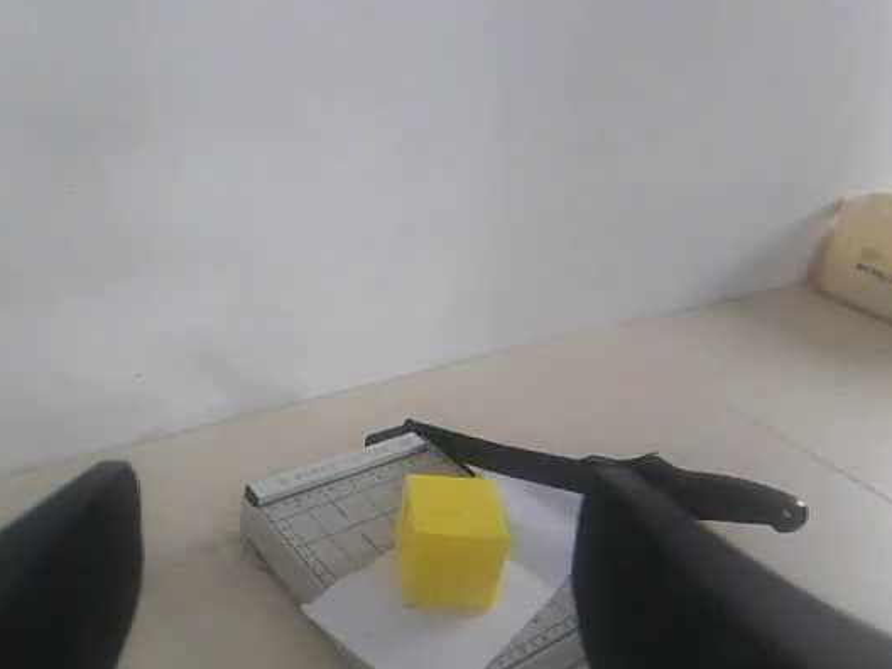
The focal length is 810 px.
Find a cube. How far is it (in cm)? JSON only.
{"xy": [451, 539], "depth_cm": 51.4}
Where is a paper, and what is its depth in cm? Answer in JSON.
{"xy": [429, 651], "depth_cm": 50.4}
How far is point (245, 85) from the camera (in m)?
0.613
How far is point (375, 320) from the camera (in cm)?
81.1
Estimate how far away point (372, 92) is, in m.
0.681
